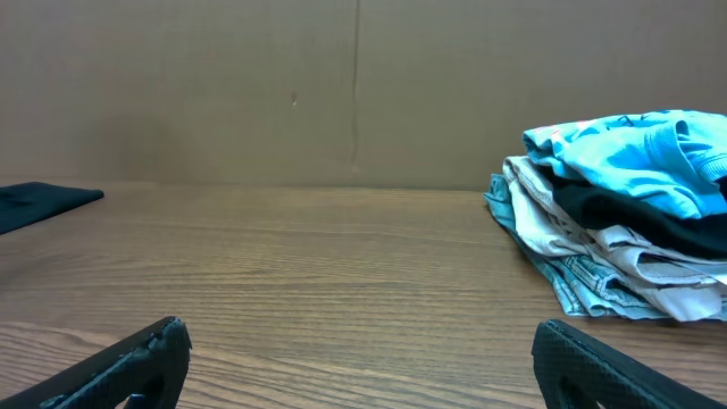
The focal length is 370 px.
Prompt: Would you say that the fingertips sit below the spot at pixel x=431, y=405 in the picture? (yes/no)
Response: No.

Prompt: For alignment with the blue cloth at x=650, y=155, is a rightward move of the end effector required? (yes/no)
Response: yes

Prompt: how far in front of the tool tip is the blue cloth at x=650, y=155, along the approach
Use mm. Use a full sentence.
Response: Moving straight along its axis, the tool tip reaches the level of the blue cloth at x=650, y=155 after 225mm.

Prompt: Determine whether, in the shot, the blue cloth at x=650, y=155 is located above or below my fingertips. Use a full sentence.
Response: The blue cloth at x=650, y=155 appears above the fingertips in the shot.

